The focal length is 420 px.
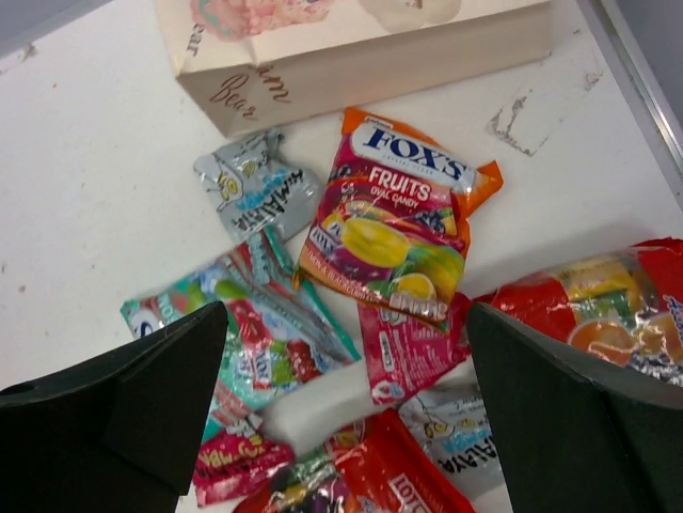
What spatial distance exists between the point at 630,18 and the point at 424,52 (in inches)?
7.98

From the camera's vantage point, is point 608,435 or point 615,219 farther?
point 615,219

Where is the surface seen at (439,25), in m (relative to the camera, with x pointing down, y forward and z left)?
(-0.144, 0.253, -0.054)

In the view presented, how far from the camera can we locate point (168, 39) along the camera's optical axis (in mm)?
243

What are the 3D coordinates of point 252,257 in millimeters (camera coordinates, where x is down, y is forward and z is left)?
(-5, 330, 77)

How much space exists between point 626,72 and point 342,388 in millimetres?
347

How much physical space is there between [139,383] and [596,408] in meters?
0.089

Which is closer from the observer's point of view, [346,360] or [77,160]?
[346,360]

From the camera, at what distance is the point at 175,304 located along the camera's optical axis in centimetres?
31.7

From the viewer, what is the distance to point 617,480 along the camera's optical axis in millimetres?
67

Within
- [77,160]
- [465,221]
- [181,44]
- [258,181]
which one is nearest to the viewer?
[181,44]

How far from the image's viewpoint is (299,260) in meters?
0.319

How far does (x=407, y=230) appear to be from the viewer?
0.972ft

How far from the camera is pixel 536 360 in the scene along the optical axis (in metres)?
0.095

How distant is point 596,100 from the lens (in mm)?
329

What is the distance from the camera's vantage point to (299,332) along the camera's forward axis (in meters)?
0.309

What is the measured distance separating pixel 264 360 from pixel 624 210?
11.72 inches

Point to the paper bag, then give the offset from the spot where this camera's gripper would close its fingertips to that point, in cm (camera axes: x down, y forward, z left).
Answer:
(352, 44), offset (-15.1, 10.5, -0.3)

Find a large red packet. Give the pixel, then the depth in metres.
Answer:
[395, 482], 0.277 metres
